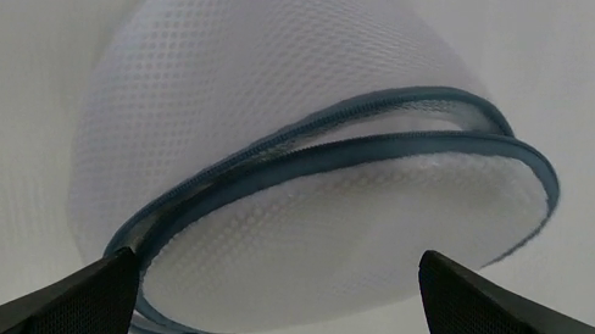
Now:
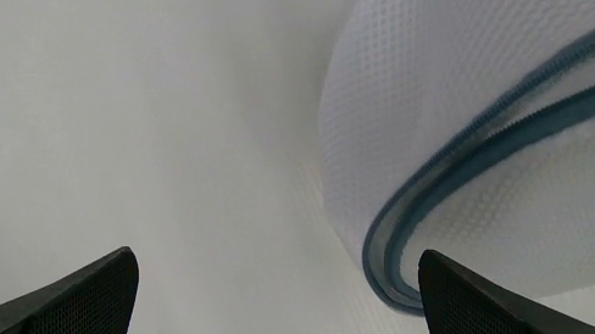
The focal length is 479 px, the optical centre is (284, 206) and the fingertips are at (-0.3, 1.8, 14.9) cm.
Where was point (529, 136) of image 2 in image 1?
[305, 168]
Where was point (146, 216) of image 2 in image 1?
out of view
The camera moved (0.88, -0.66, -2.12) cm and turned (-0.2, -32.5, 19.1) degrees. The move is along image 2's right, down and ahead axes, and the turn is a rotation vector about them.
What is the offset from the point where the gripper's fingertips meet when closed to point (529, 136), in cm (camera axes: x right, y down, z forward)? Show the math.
Match in image 1: (305, 168)
Lens distortion: small
Without the rotation = (305, 168) rotated by (0.2, 32.5, -19.1) degrees = (594, 100)
Parallax in x = 594 - 529 = 65 px
Pixels from centre = 594 - 284 = 310 px
Depth = (focal length * move right - pixels from centre * move ahead) / parallax = (479 * 0.88 - 310 * (-2.12)) / 65 = (421.52 - (-657.2)) / 65 = 1078.72 / 65 = 16.6 cm
Right of the camera = (x - centre x) * depth / focal length = (529 - 284) * 16.6 / 479 = 8.5 cm
Down from the camera = (y - centre y) * depth / focal length = (136 - 206) * 16.6 / 479 = -2.4 cm
Offset = (right, down, depth) - fingertips = (8.5, -2.4, 16.6) - (-0.3, 1.8, 14.9) = (8.8, -4.2, 1.7) cm
Between the fingers? no
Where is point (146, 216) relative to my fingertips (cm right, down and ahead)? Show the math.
Match in image 1: out of view, so can't triangulate
Estimated depth: about 34.2 cm
Right of the camera = (x - centre x) * depth / focal length = (146 - 284) * 34.2 / 479 = -9.9 cm
Down from the camera = (y - centre y) * depth / focal length = (216 - 206) * 34.2 / 479 = 0.7 cm
Offset = (right, down, depth) - fingertips = (-9.9, 0.7, 34.2) - (-0.3, 1.8, 14.9) = (-9.6, -1.1, 19.3) cm
Between the fingers? no
